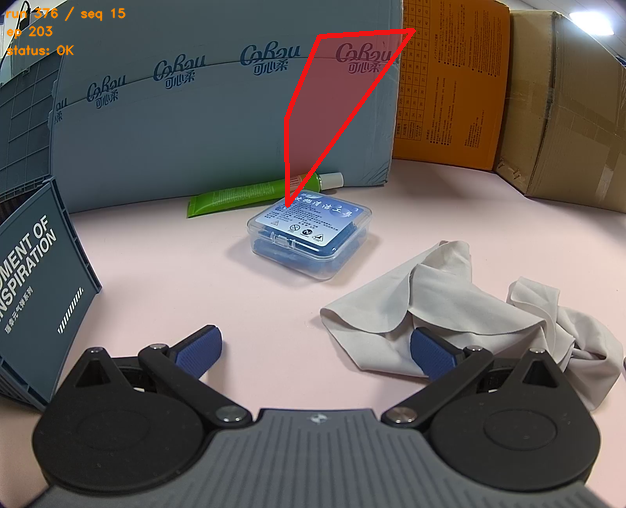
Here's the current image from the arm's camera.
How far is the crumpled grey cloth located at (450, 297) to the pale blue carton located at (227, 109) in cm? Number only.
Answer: 24.4
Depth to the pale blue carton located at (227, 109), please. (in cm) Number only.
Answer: 24.0
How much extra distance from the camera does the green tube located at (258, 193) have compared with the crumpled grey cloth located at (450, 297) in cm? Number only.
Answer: 12.6
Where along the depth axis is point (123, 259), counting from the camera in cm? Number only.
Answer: 20.7
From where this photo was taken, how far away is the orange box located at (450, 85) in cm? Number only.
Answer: 32.4
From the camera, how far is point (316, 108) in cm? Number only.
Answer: 25.1
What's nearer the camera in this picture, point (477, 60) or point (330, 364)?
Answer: point (330, 364)
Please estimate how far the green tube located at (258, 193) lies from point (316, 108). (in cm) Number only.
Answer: 10.0
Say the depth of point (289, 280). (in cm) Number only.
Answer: 19.2
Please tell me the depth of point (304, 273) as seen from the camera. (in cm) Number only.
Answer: 19.7
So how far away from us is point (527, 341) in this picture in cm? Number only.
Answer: 12.3
